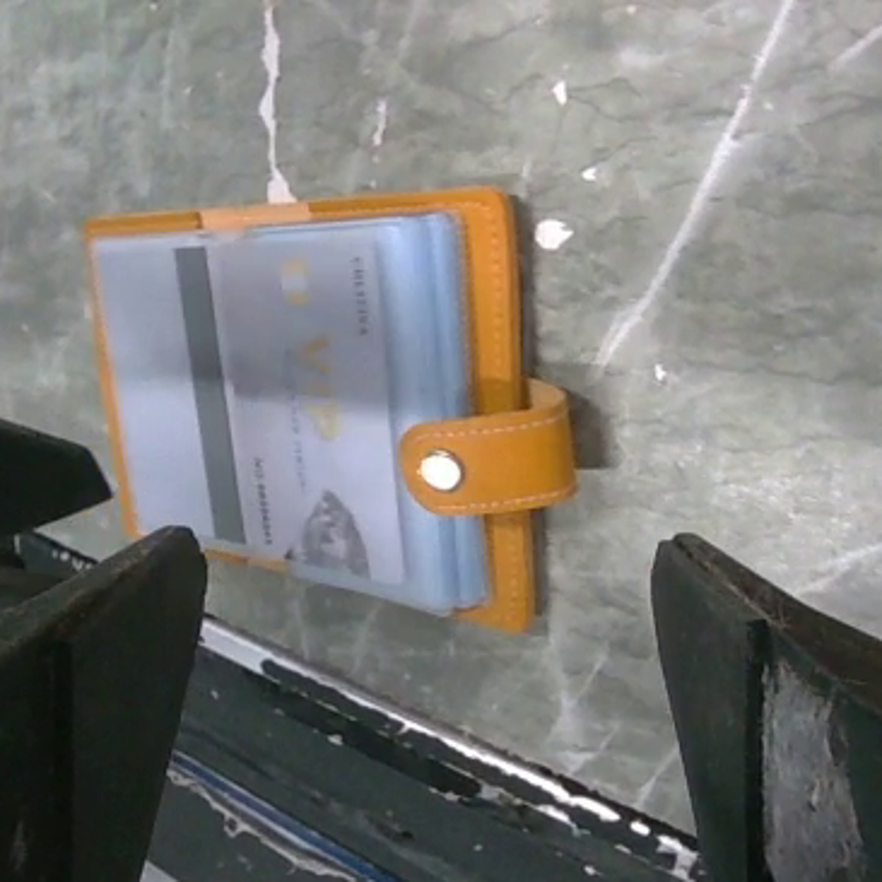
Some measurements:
The off-center distance of the card holder at (307, 408) from the gripper centerline is 37mm left.
